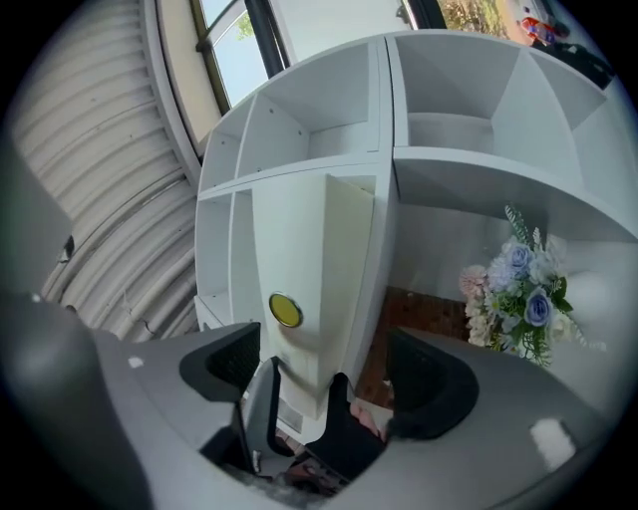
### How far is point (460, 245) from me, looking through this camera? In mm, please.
511 mm

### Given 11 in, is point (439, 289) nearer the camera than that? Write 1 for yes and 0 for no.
0

